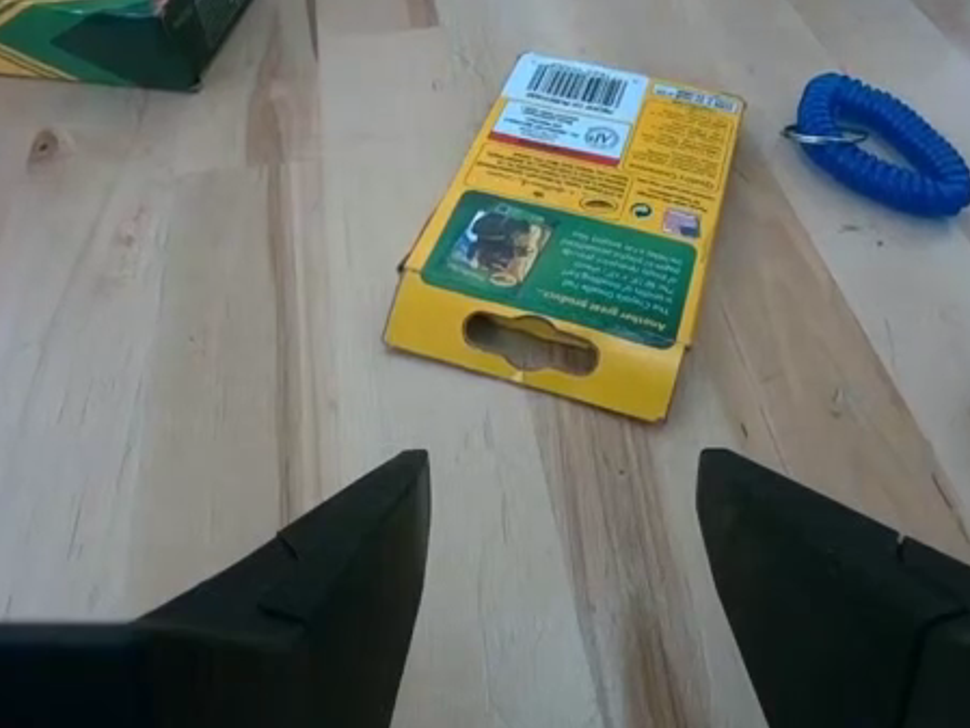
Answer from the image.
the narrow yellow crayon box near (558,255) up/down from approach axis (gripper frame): Up by 19 millimetres
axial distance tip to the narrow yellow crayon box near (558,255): 74 millimetres
